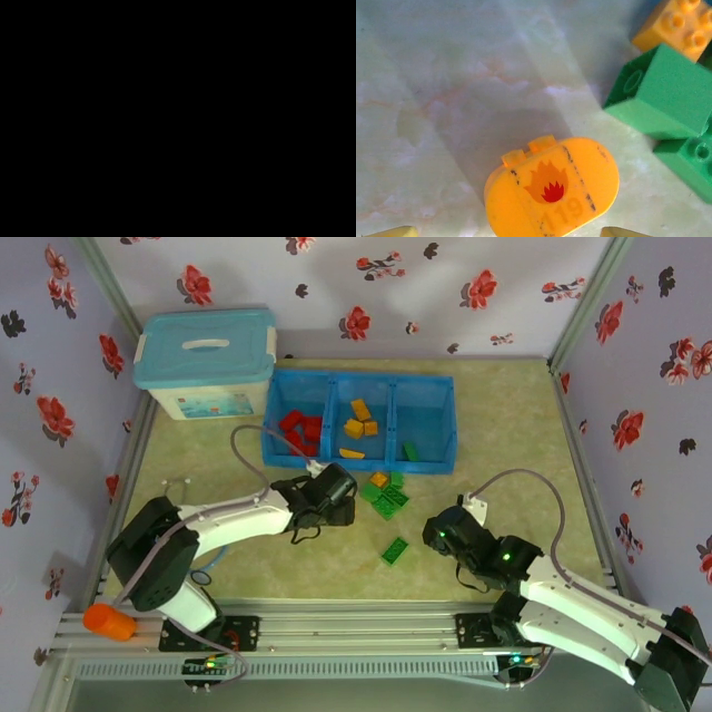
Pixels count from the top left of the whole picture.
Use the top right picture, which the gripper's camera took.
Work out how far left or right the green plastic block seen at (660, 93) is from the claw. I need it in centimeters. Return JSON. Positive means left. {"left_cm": -7.2}
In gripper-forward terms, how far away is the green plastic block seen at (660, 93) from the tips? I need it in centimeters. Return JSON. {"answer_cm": 4.9}
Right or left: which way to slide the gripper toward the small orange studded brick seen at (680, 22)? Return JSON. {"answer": "right"}
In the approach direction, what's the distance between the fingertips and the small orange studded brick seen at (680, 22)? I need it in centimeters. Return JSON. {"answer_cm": 8.0}
